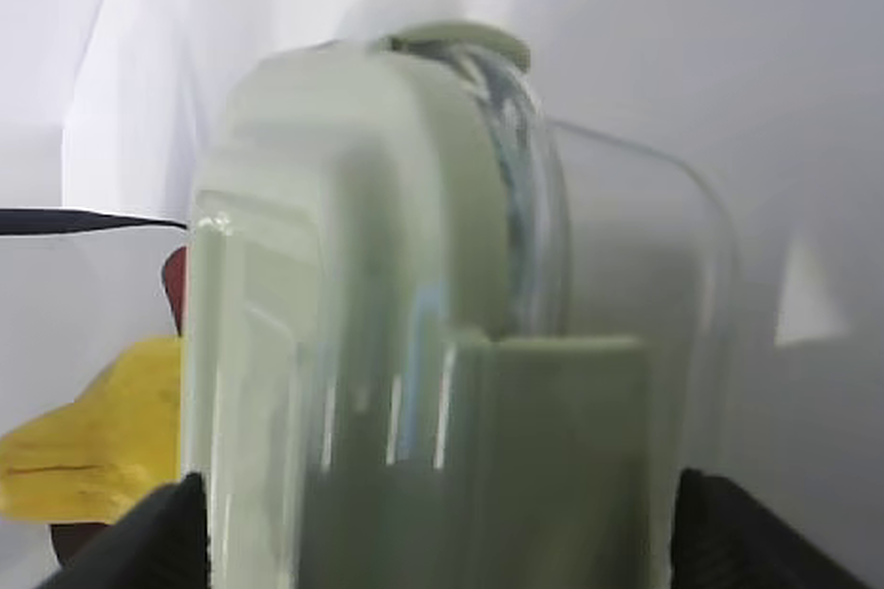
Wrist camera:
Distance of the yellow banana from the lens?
0.281 metres
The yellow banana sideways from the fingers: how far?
0.103 metres left
